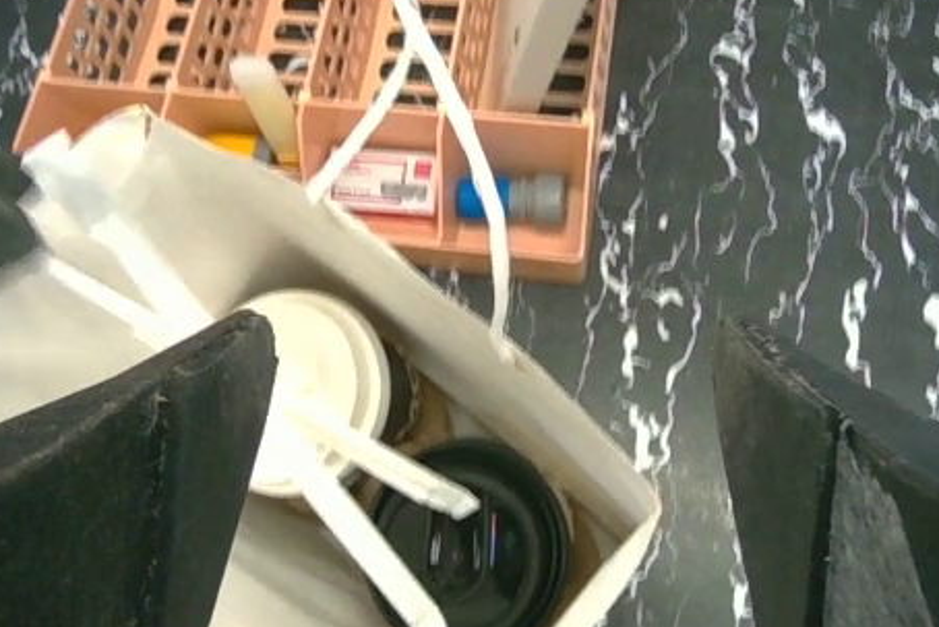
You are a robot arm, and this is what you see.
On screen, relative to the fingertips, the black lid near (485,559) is lower.
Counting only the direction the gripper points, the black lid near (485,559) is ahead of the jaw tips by 45 millimetres.
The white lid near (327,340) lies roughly 255 millimetres from the fingertips.
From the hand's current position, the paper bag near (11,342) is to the left.
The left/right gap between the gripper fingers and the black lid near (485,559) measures 11 millimetres left.
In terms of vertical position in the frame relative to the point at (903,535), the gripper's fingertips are further up.
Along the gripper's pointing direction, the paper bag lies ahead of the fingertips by 82 millimetres.
